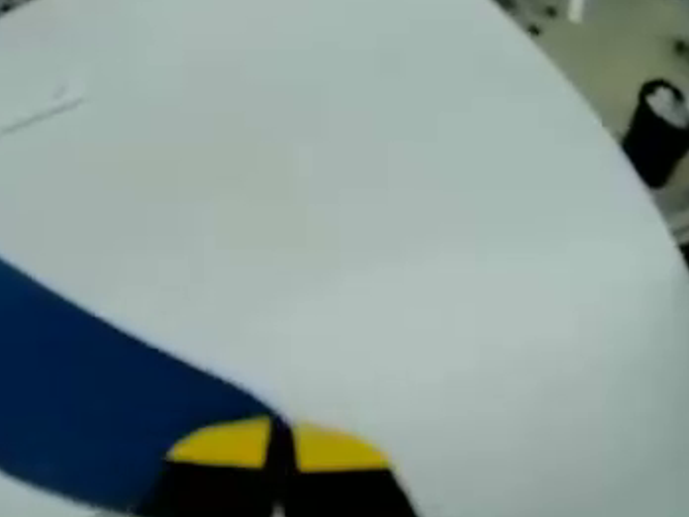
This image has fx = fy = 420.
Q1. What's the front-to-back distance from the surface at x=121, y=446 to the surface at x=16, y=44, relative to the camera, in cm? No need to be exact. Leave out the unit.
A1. 32

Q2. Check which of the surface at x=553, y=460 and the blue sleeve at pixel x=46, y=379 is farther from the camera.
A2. blue sleeve at pixel x=46, y=379

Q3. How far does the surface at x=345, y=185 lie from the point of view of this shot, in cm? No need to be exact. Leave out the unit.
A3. 25

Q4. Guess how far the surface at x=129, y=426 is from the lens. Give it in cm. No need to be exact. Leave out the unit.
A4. 17

